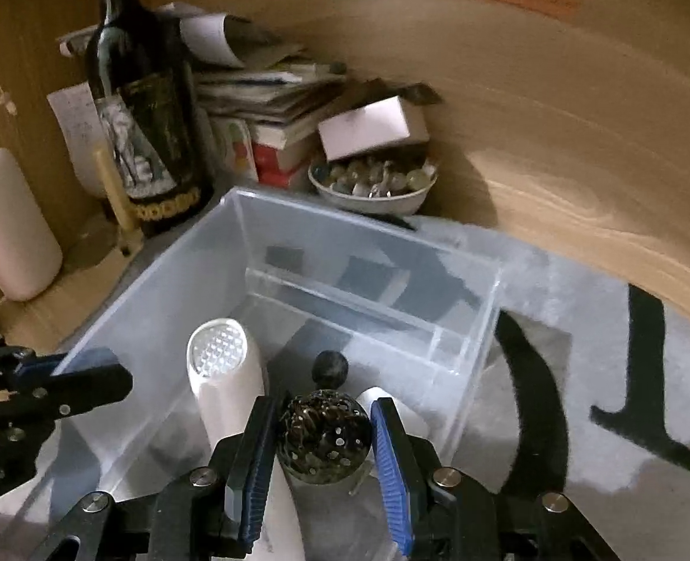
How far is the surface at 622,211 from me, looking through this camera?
The camera is 9.9 inches from the surface at 622,211.

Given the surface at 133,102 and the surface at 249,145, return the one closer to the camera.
Should be the surface at 133,102.

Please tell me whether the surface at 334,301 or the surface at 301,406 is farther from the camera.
The surface at 334,301 sits farther back.

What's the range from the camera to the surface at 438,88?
Estimated at 11.1 inches.

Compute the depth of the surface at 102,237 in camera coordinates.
The depth is 13.2 inches.

